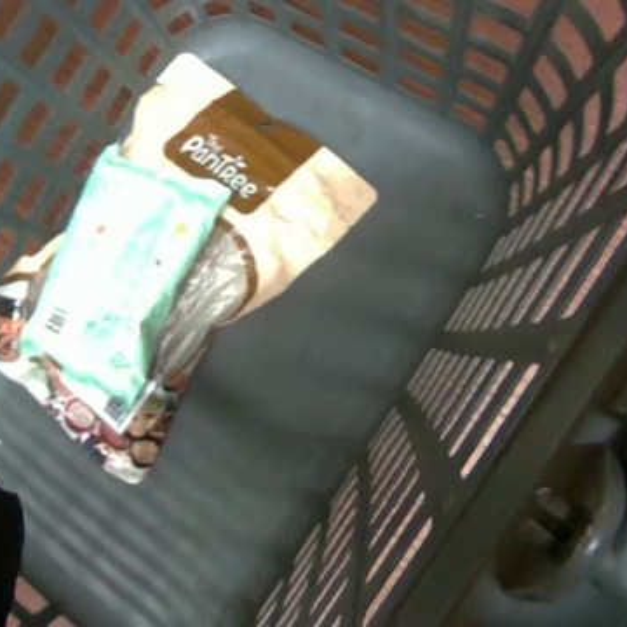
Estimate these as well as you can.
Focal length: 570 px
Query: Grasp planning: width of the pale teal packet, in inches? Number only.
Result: 2.7
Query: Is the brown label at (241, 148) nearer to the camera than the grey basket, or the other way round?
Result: grey basket
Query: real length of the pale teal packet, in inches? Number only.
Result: 5.1
